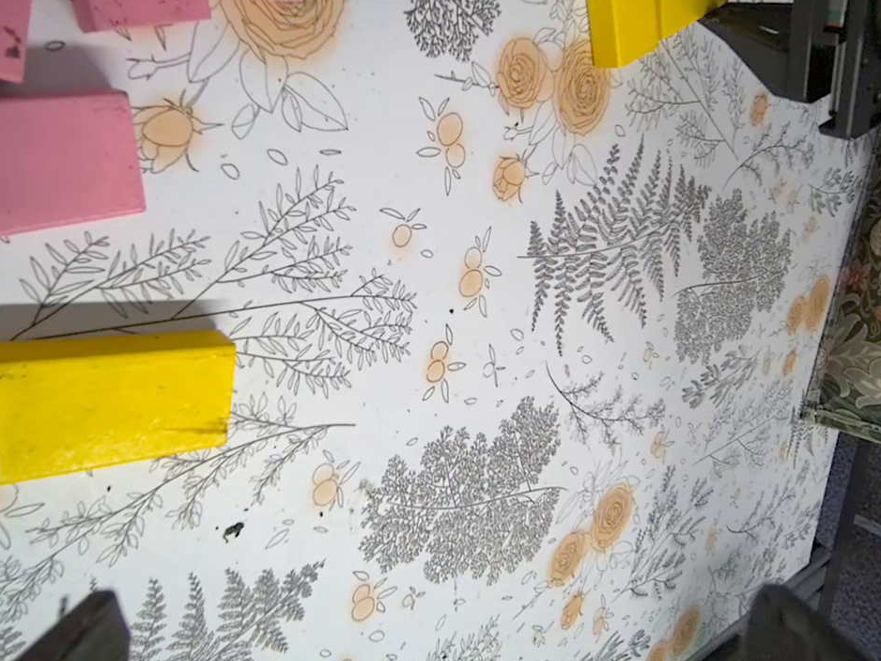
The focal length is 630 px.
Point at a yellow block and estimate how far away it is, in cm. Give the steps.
Location: (90, 403)
Endpoints: (106, 337), (113, 464)
Size in pixels = sqrt((113 - 106)**2 + (464 - 337)**2) = 127 px
Actual size ~ 3.2 cm
Distance = focal length * actual size / size in pixels = 630 * 3.2 / 127 = 15.9 cm
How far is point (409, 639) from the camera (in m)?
0.284
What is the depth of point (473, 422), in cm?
28.3
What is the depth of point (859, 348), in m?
0.527
